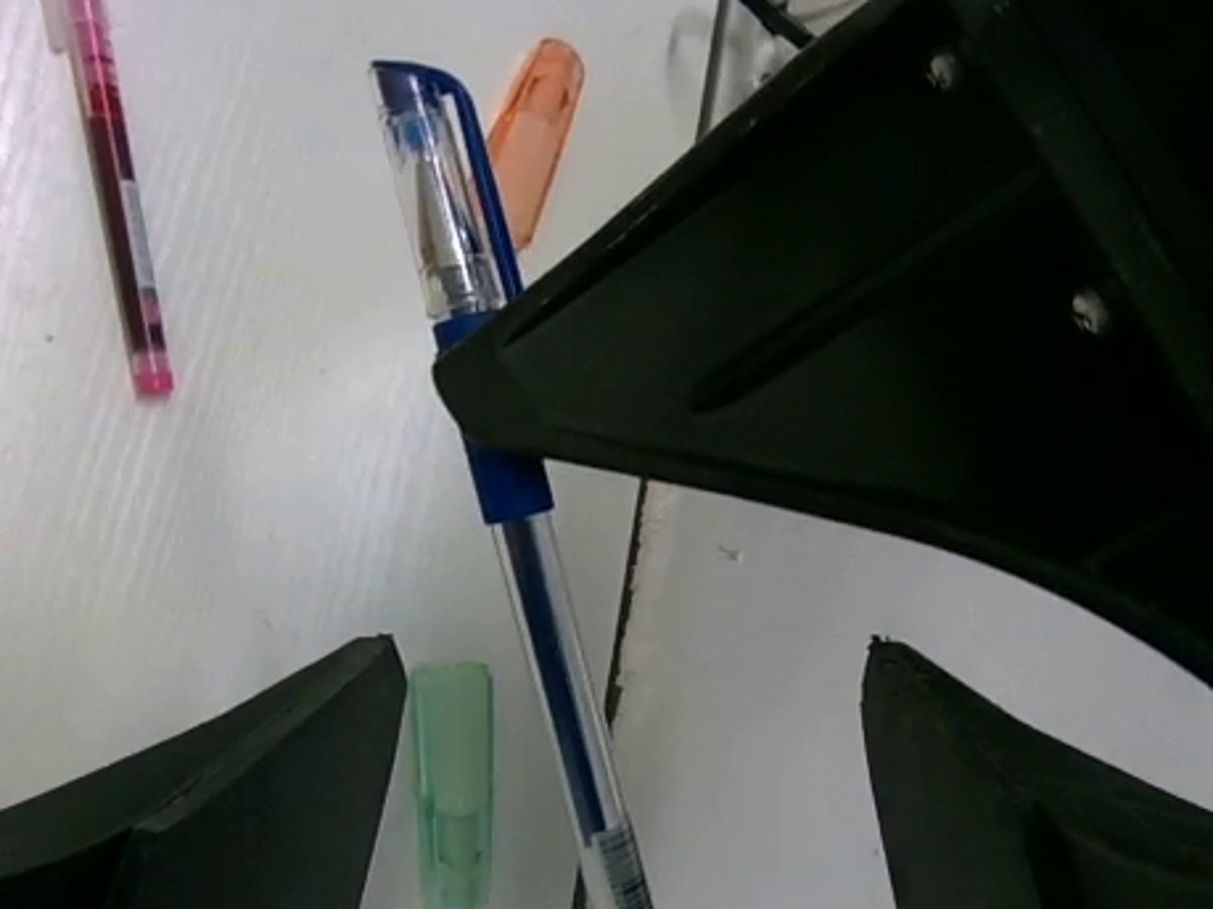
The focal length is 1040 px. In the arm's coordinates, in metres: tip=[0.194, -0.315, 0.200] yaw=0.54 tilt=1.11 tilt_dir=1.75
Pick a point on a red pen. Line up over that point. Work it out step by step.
Red pen: at (112, 218)
Going straight down, the gripper lands at: (604, 664)
Gap right in the picture: about -0.050 m
Gap up in the picture: about 0.125 m
Picture right, in the arm's axes = (cos(yaw), sin(yaw)) = (cos(0.54), sin(0.54)) = (0.858, 0.514)
Picture up, in the arm's axes = (-sin(yaw), cos(yaw)) = (-0.514, 0.858)
Move = gap right * picture right + gap up * picture up = -0.050 * (0.858, 0.514) + 0.125 * (-0.514, 0.858) = (-0.107, 0.082) m
New position = tip + move = (0.194, -0.315) + (-0.107, 0.082) = (0.087, -0.233) m
Length of the move = sqrt((-0.107)^2 + 0.082^2) = 0.135 m
Already lined up (within 0.02 m)? 0.135 >= 0.02, so no
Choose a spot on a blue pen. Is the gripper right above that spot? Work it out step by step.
Blue pen: at (521, 561)
Going straight down, the gripper lands at: (604, 664)
Gap right in the picture: about -0.015 m
Gap up in the picture: about 0.015 m
Picture right, in the arm's axes = (cos(yaw), sin(yaw)) = (cos(0.54), sin(0.54)) = (0.858, 0.514)
Picture up, in the arm's axes = (-sin(yaw), cos(yaw)) = (-0.514, 0.858)
Move = gap right * picture right + gap up * picture up = -0.015 * (0.858, 0.514) + 0.015 * (-0.514, 0.858) = (-0.021, 0.005) m
New position = tip + move = (0.194, -0.315) + (-0.021, 0.005) = (0.173, -0.310) m
Length of the move = sqrt((-0.021)^2 + 0.005^2) = 0.022 m
Lined up (within 0.02 m)? 0.022 >= 0.02, so no
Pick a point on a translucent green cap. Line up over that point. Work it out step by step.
Translucent green cap: at (450, 794)
Going straight down, the gripper lands at: (604, 664)
Gap right in the picture: about 0.058 m, ignoring height (the point only appears left of the landing spot because of the viewpoint)
Gap up in the picture: about -0.041 m
Picture right, in the arm's axes = (cos(yaw), sin(yaw)) = (cos(0.54), sin(0.54)) = (0.858, 0.514)
Picture up, in the arm's axes = (-sin(yaw), cos(yaw)) = (-0.514, 0.858)
Move = gap right * picture right + gap up * picture up = 0.058 * (0.858, 0.514) + (-0.041) * (-0.514, 0.858) = (0.071, -0.005) m
New position = tip + move = (0.194, -0.315) + (0.071, -0.005) = (0.265, -0.320) m
Length of the move = sqrt(0.071^2 + (-0.005)^2) = 0.071 m
Already lined up (within 0.02 m)? 0.071 >= 0.02, so no
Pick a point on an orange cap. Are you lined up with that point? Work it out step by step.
Orange cap: at (532, 99)
Going straight down, the gripper lands at: (604, 664)
Gap right in the picture: about 0.079 m, ignoring height (the point only appears left of the landing spot because of the viewpoint)
Gap up in the picture: about 0.201 m
Picture right, in the arm's axes = (cos(yaw), sin(yaw)) = (cos(0.54), sin(0.54)) = (0.858, 0.514)
Picture up, in the arm's axes = (-sin(yaw), cos(yaw)) = (-0.514, 0.858)
Move = gap right * picture right + gap up * picture up = 0.079 * (0.858, 0.514) + 0.201 * (-0.514, 0.858) = (-0.036, 0.213) m
New position = tip + move = (0.194, -0.315) + (-0.036, 0.213) = (0.158, -0.102) m
Length of the move = sqrt((-0.036)^2 + 0.213^2) = 0.216 m
Lined up (within 0.02 m)? 0.216 >= 0.02, so no
